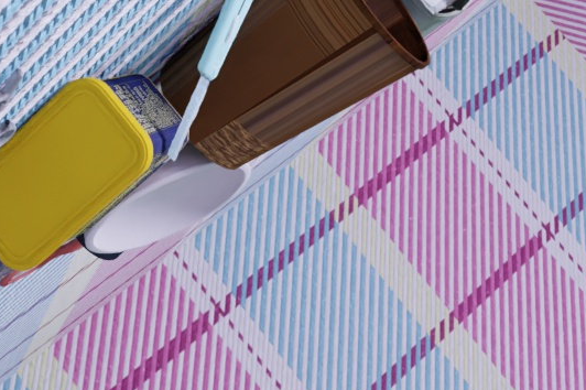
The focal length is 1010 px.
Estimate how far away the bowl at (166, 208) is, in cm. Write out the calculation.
Opposite edges: (81, 243), (251, 168)
Real size ≈ 15.4 cm
Apparent size = √((251 − 81)² + (243 − 168)²) = 186 px
Depth = focal length × real size / apparent size = 1010 × 15.4 / 186 = 83.6 cm
